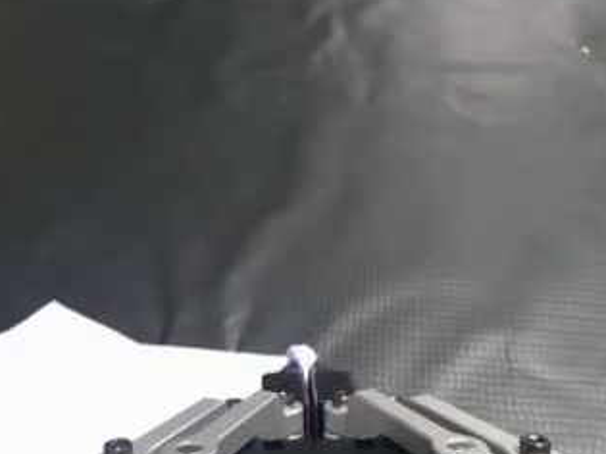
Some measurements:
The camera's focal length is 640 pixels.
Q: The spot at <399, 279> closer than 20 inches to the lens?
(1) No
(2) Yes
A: 2
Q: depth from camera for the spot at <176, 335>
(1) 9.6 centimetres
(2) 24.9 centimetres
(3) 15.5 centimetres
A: 2
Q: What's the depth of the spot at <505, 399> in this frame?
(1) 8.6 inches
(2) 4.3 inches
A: 1
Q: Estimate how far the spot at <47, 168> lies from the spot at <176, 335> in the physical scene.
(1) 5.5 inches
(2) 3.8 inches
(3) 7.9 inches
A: 1
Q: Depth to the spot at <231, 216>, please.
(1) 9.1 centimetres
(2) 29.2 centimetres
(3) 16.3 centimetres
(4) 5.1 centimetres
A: 2
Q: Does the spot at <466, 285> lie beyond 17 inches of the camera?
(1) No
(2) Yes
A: 1
